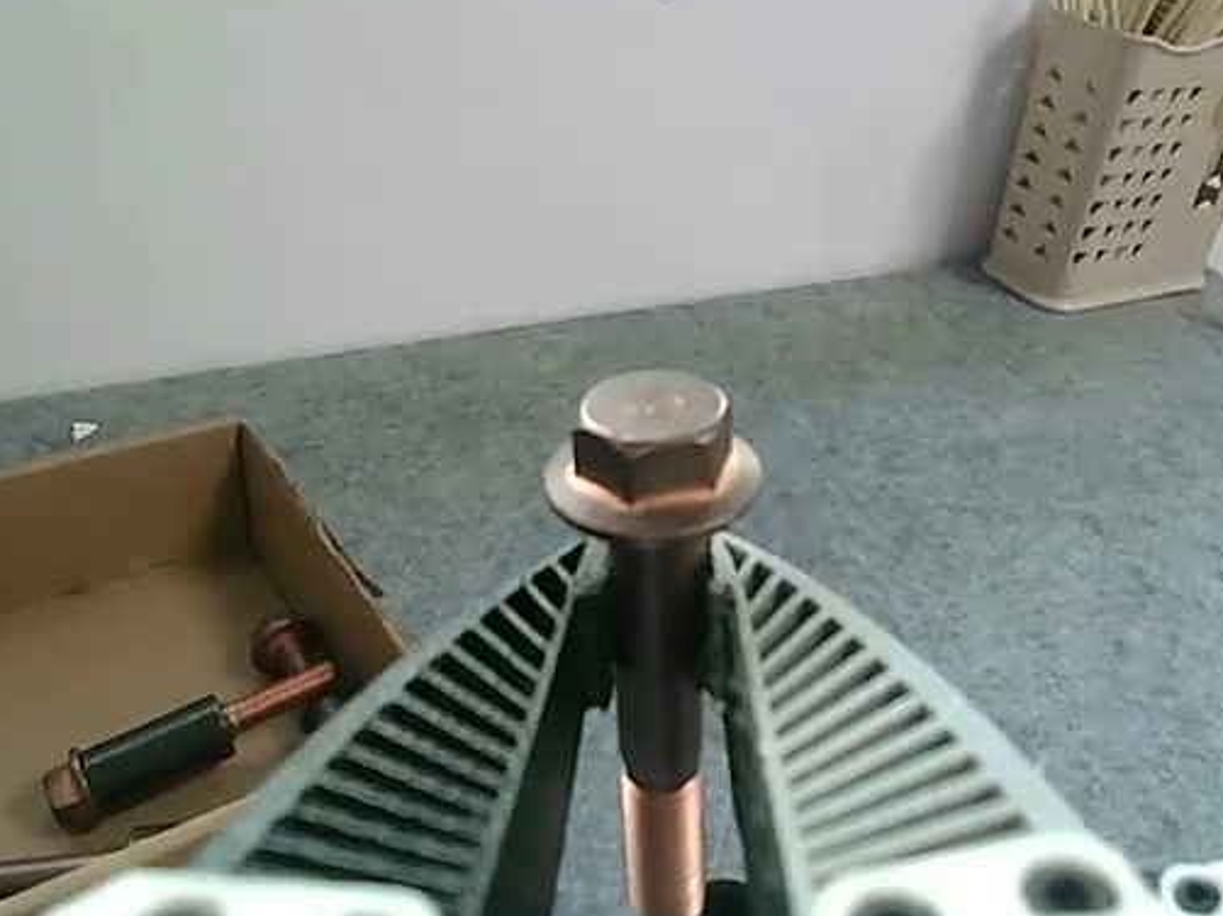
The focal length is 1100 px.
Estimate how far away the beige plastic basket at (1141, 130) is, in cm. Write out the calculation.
Physical size ≈ 15.8 cm
Edge pixels: (1103, 304), (1165, 46)
Size in the image = sqrt((1165 - 1103)^2 + (304 - 46)^2) = 265 px
Depth = focal length * physical size / size in the image = 1100 * 15.8 / 265 = 65.6 cm
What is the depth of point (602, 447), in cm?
10.7
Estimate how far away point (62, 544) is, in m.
0.33
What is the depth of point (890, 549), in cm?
43.0
